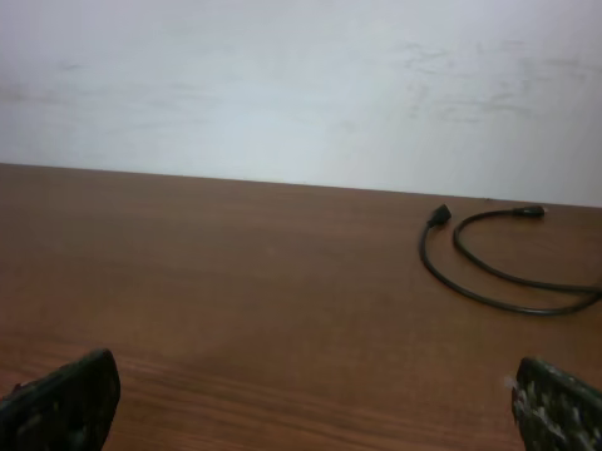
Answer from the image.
which one is more distant the pale wall @ (236, 87) or the point at (582, 222)
The pale wall @ (236, 87).
Find which of the point at (282, 214) and the point at (166, 323) lies farther from the camera.
The point at (282, 214).
Could you estimate how far the point at (312, 120) is from the camera?
60.3cm.
Estimate how far from the lens the point at (538, 83) is.
50.6cm.
